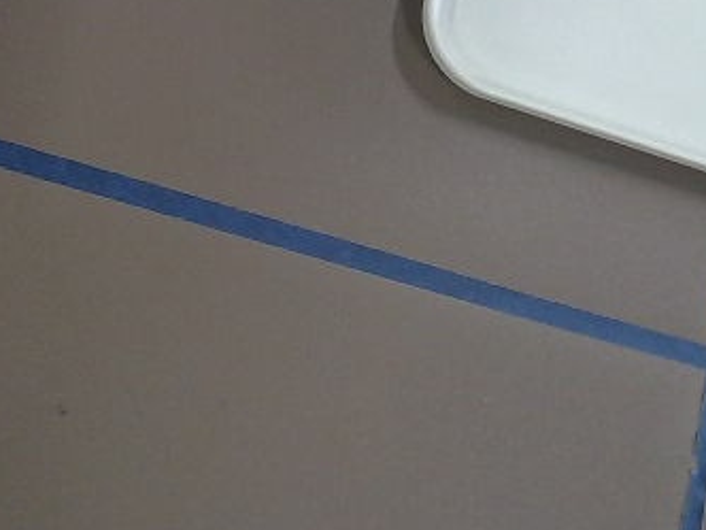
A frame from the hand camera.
Query: Quick one: depth of point <622, 265> in meters? Use a full sentence.
Result: The camera sees point <622, 265> at a depth of 0.416 meters.
Query: How far off is point <77, 118> from point <622, 265> in meters? Use a full sentence.
Result: In the real scene, point <622, 265> and point <77, 118> are separated by 0.226 meters, point to point.
Query: How far do you reckon point <347, 522> is from point <613, 181> in meters? Use a full sentence.
Result: The Euclidean distance from point <347, 522> to point <613, 181> measures 0.176 meters.
Query: What is the distance between the camera and point <5, 416> in meters? Use a full sentence.
Result: Point <5, 416> has a depth from the camera of 0.340 meters.
Query: Could you tell me how far apart point <292, 45> and point <81, 371> really are in meters? Use a full sentence.
Result: Measured point to point, point <292, 45> and point <81, 371> are 0.147 meters apart.
Query: Along the viewing direction, how far away is point <347, 522> in meters? Use a full sentence.
Result: In camera coordinates, point <347, 522> has a depth of 0.374 meters.
Query: depth of point <81, 371>
Use meters. Use a full sentence.
Result: Along the camera's viewing axis, point <81, 371> is 0.349 meters out.
